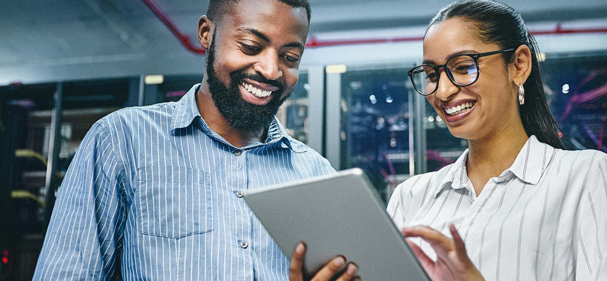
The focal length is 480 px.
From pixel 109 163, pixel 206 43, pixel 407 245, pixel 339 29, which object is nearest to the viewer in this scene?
pixel 407 245

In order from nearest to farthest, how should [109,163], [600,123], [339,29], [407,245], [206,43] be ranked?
1. [407,245]
2. [109,163]
3. [206,43]
4. [600,123]
5. [339,29]

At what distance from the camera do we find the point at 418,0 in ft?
10.5

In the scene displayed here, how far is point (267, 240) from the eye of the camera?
114cm

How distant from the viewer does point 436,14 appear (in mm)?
1136

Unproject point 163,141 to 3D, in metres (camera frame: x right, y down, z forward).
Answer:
(-0.35, 0.00, 1.20)

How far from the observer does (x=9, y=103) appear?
12.8 ft

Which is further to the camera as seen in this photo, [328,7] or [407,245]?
[328,7]

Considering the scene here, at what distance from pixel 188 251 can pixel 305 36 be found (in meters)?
0.66

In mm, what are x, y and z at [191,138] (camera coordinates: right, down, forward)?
(-287, -5, 1228)

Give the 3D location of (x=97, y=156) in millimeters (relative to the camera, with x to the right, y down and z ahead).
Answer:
(-475, 37, 1100)

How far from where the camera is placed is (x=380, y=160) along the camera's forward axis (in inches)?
135

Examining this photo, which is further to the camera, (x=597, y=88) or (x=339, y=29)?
(x=339, y=29)

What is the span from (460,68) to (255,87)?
52cm

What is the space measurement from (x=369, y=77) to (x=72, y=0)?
2088 mm

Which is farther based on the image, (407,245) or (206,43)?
(206,43)

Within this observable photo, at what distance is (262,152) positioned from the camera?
1287mm

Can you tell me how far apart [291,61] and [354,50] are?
2.48 meters

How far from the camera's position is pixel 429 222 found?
1.06m

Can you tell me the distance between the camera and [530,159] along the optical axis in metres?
0.98

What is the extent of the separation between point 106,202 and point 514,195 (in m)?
0.88

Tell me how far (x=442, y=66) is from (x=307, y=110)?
2.22 metres

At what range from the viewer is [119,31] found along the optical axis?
12.4ft
